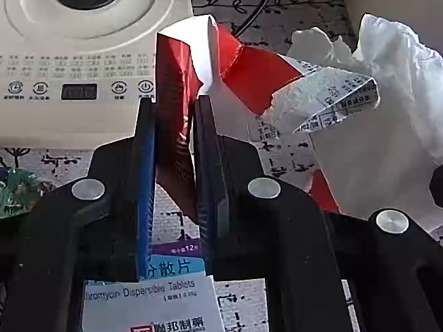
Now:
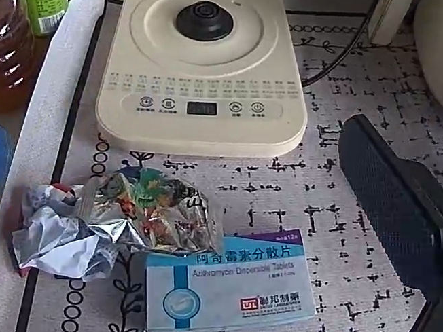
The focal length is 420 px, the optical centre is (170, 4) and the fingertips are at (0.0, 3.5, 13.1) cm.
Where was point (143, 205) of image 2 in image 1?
[10, 215]
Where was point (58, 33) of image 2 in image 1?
out of view
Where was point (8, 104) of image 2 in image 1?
out of view
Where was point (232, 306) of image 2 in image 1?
out of view
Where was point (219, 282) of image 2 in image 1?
[103, 307]
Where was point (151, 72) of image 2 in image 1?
[24, 52]
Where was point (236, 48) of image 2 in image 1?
[123, 16]
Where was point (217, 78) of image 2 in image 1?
[98, 53]
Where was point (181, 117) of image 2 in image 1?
[55, 104]
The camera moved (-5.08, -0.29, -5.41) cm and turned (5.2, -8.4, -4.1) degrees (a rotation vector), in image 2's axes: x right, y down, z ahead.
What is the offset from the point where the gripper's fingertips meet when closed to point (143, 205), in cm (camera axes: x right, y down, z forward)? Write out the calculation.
Match in image 1: (10, 215)
Lens distortion: too large to triangulate
Depth by eye ≈ 25.5 cm
Right of the camera ≈ -1.8 cm
Down from the camera ≈ 13.3 cm
Offset = (right, down, depth) − fingertips = (-1.8, 13.3, 25.5) − (0.0, 3.5, 13.1) = (-1.8, 9.8, 12.4) cm
If I closed now, would that point be between the fingertips? no
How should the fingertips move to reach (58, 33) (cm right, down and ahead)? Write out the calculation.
Match in image 1: out of view, so can't triangulate
Depth by eye ≈ 37.7 cm
Right of the camera ≈ -10.3 cm
Down from the camera ≈ 2.7 cm
Offset = (right, down, depth) − fingertips = (-10.3, 2.7, 37.7) − (0.0, 3.5, 13.1) = (-10.3, -0.8, 24.6) cm
If I closed now, would that point be between the fingertips? no
